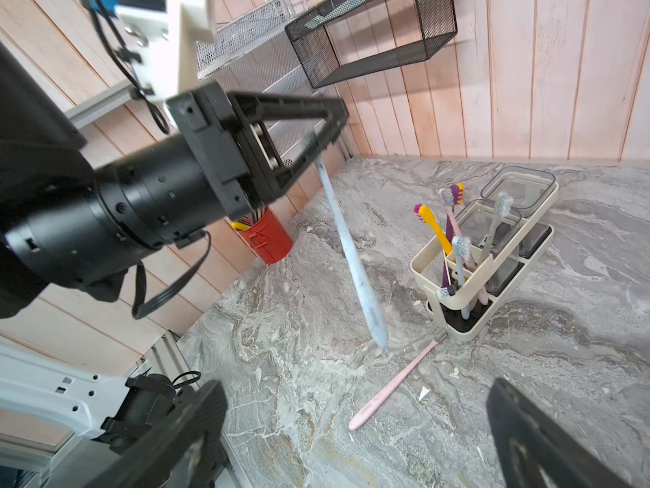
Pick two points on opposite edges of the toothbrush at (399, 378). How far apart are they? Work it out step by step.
Real size ~ 18.7 cm
Edges: (349, 429), (446, 332)
Size in pixels = sqrt((446 - 349)**2 + (429 - 332)**2) = 137 px
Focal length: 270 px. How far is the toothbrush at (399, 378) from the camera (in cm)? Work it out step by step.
Depth = focal length * real size / size in pixels = 270 * 18.7 / 137 = 36.9 cm
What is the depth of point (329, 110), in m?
0.202
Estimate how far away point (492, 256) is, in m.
0.333
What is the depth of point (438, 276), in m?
0.371
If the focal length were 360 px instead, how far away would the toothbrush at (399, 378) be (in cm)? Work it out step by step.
Depth = focal length * real size / size in pixels = 360 * 18.7 / 137 = 49.1 cm
